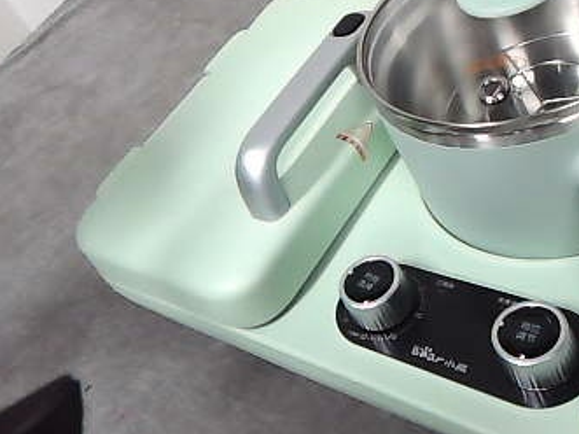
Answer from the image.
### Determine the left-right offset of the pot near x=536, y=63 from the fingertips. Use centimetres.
9.2 to the right

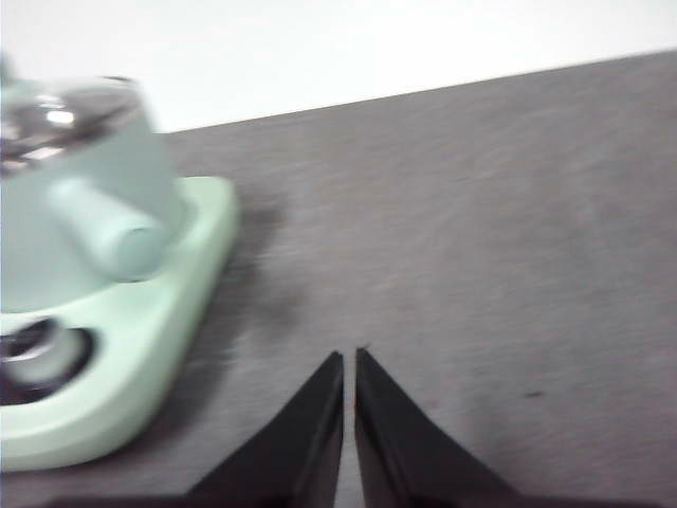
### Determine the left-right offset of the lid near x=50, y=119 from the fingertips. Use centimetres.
18.5 to the left

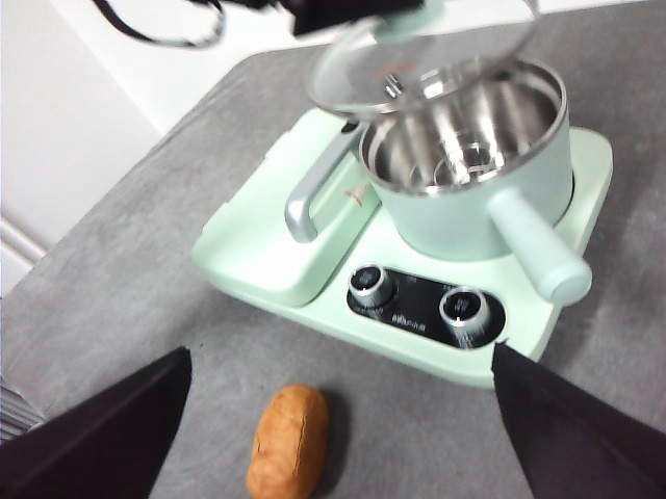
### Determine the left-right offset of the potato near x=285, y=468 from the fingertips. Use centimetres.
4.1 to the left

